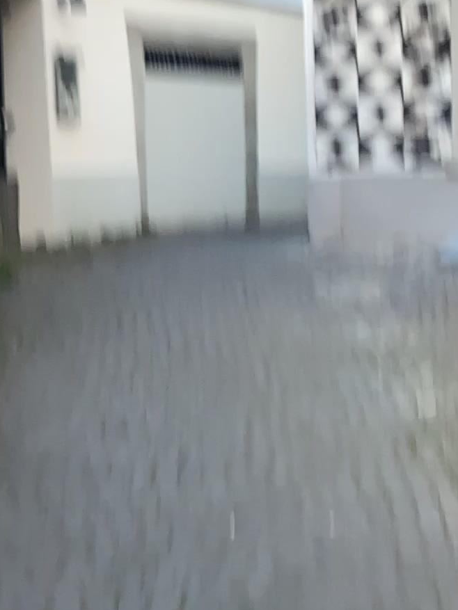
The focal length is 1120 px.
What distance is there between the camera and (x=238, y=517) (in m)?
3.25

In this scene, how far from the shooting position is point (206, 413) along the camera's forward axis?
427cm

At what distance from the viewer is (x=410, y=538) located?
3.11 metres

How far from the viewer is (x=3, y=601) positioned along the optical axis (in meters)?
2.73

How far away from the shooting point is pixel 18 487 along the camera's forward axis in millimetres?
3479

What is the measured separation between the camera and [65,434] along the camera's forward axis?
401 centimetres

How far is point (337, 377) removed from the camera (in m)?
4.83

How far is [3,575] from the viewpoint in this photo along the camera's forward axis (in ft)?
9.41
